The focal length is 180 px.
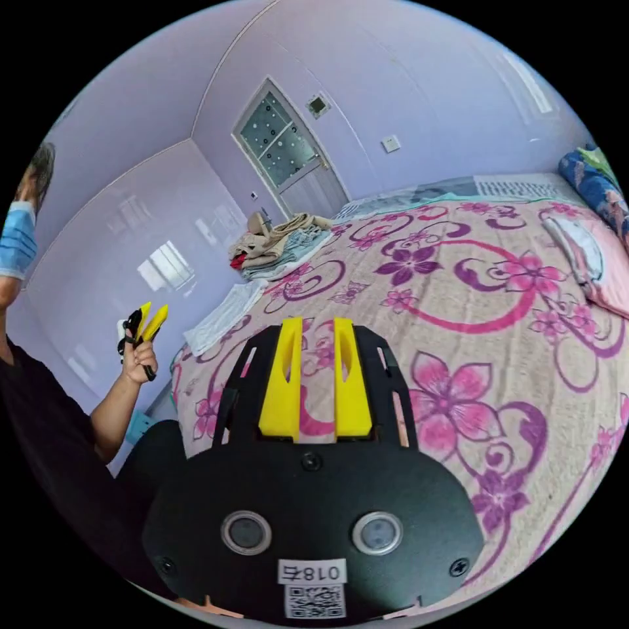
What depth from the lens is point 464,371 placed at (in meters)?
0.168

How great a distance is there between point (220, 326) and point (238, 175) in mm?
2228

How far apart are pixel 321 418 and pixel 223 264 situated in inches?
103.68

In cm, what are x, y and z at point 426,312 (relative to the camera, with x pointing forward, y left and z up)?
(25.3, -17.3, 1.1)

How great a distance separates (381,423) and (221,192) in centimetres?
303.4

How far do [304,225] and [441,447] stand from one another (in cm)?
73.9

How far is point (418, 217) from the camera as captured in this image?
1.702ft

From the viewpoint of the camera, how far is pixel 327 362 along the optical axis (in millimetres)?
281

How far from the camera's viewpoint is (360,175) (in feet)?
3.699

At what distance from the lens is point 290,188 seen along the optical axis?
1.616 meters

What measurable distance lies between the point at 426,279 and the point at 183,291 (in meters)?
2.579

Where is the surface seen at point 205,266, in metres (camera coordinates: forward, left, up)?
(2.172, 1.461, 0.706)

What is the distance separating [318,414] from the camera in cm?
22.3

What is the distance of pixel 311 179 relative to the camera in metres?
1.407

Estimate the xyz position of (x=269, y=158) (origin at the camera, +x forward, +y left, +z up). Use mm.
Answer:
(1418, 452, 1628)

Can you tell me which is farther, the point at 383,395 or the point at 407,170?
the point at 407,170

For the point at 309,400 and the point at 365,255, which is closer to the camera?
the point at 309,400

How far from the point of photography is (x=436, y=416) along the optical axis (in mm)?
155

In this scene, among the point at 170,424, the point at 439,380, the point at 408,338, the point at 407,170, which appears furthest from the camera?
the point at 407,170

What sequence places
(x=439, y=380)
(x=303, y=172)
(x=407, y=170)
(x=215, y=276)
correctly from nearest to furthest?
(x=439, y=380), (x=407, y=170), (x=303, y=172), (x=215, y=276)

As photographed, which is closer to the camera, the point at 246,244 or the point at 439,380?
the point at 439,380

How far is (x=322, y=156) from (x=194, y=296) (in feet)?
7.119

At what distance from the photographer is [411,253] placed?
0.387m
